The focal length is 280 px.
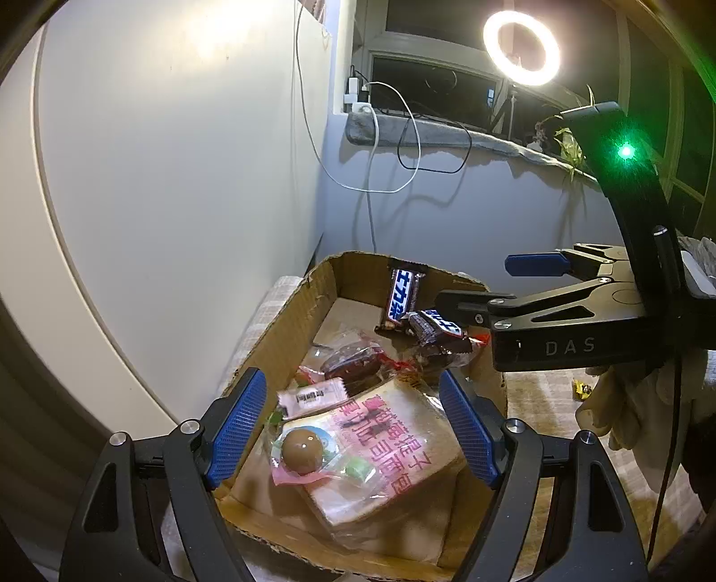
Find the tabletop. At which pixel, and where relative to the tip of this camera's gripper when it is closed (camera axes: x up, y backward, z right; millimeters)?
[538,393], offset (-53, -68, 168)

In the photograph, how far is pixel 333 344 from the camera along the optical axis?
8.95 inches

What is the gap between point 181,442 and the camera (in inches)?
2.39

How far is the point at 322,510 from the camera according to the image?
104mm

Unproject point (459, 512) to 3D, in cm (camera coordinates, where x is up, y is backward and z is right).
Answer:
(-12.9, -11.8, 6.3)

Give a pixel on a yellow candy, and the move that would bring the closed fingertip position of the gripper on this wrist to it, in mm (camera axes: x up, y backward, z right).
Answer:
(581, 388), offset (-55, -59, 222)

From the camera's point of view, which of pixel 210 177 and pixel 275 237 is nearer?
pixel 210 177

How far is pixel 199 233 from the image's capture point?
15.9 centimetres

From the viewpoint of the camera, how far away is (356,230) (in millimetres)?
638

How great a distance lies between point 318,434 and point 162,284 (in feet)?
0.391

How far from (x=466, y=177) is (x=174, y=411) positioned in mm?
624

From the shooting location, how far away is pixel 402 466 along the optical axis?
121 mm

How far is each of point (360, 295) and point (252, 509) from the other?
20.9 cm

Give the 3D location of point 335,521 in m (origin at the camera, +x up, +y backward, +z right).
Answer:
(-0.108, -0.100, -0.009)

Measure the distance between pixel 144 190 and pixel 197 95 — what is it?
71 millimetres

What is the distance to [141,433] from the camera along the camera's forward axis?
100 millimetres

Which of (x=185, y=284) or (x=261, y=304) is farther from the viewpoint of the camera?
(x=261, y=304)

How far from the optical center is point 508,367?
102 mm

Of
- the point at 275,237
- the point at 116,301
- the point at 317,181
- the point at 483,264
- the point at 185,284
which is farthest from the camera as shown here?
the point at 483,264
